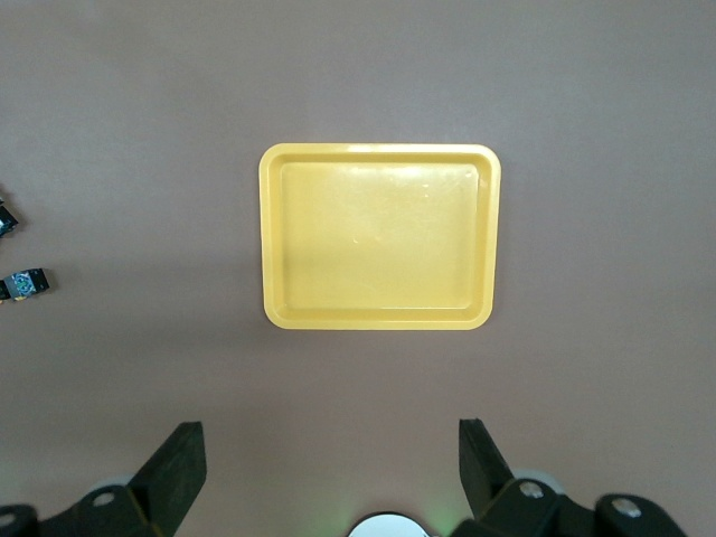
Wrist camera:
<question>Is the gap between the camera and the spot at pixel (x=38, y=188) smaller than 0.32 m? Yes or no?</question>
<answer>no</answer>
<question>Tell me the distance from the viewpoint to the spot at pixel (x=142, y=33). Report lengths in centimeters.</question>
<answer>58.8 cm</answer>
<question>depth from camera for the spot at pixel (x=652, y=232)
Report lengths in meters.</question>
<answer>0.630 m</answer>
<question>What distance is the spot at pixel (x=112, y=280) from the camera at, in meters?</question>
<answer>0.656 m</answer>
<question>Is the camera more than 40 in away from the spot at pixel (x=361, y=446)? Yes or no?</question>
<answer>no</answer>
